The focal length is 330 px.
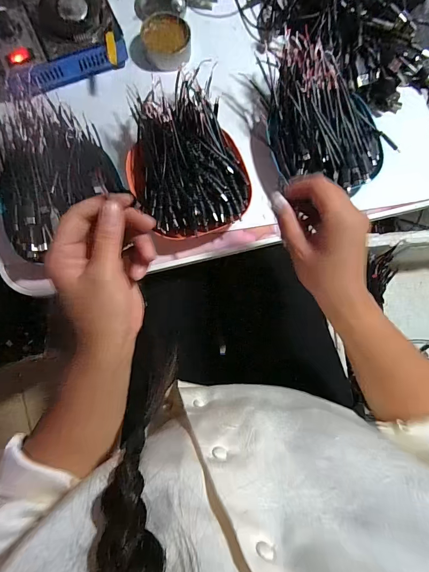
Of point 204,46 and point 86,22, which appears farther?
point 204,46

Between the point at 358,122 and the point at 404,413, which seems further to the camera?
the point at 358,122

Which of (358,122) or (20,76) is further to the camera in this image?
(358,122)

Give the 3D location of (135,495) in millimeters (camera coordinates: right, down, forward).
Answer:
(-55, 146, 231)

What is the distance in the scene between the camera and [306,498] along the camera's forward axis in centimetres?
22.7

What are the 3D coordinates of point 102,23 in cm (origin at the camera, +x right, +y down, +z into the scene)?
(-13.6, -31.9, 40.4)

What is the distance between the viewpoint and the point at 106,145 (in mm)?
419

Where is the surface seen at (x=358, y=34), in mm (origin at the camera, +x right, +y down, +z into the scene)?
(172, -301, 398)

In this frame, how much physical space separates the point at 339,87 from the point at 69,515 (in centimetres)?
49.6

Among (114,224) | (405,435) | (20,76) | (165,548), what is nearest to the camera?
(165,548)

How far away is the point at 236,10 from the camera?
18.42 inches

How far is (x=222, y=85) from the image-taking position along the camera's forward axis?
1.469ft

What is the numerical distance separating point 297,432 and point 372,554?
0.311 feet

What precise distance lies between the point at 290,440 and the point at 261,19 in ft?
1.779

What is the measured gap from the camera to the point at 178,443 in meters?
0.272

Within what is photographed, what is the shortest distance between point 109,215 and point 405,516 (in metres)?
0.291

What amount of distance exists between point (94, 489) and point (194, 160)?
31.9 centimetres

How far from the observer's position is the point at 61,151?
14.46 inches

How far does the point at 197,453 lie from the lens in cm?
25.8

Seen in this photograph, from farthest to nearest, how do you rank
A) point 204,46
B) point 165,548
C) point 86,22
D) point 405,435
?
point 204,46 > point 86,22 > point 405,435 > point 165,548

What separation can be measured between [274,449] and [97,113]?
437 millimetres

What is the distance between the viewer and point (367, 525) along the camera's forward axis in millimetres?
208

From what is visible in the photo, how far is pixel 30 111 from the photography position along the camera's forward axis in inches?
14.37
